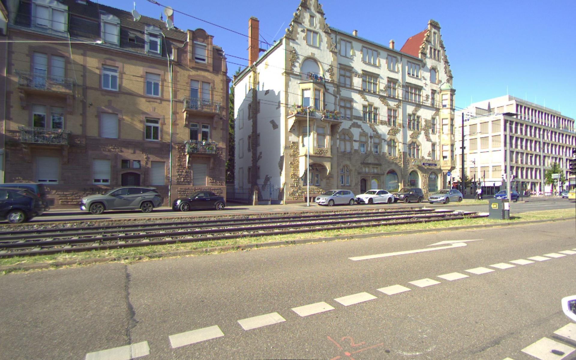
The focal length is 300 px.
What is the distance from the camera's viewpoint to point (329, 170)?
32.2m

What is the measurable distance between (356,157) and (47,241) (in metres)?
30.4

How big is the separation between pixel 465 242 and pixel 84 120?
24404 millimetres

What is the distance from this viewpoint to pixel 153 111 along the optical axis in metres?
23.6

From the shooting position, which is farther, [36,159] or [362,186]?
[362,186]

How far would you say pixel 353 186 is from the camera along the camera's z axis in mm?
34301

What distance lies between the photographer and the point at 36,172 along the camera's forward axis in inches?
788

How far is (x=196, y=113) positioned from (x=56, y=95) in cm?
940

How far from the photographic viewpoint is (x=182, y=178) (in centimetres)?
2443

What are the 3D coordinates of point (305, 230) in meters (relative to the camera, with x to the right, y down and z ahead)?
(0.47, 1.43, 9.03)

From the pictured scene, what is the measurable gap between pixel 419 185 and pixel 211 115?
29.2 metres

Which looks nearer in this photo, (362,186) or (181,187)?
(181,187)

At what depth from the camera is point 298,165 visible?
30041 millimetres

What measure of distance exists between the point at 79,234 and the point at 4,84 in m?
16.8

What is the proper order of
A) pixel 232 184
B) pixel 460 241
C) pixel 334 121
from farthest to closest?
1. pixel 232 184
2. pixel 334 121
3. pixel 460 241

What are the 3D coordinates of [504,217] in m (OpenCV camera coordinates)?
(8.54, 1.37, 11.75)

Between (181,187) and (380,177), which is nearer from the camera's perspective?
(181,187)

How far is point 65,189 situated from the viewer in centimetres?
2060

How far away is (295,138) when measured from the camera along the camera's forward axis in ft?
98.2

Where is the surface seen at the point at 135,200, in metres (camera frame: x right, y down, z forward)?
(-9.81, 1.10, 18.68)

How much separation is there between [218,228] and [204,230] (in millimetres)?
491

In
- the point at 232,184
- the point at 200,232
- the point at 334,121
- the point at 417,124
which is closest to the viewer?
the point at 200,232

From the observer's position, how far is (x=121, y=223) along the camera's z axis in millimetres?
11605
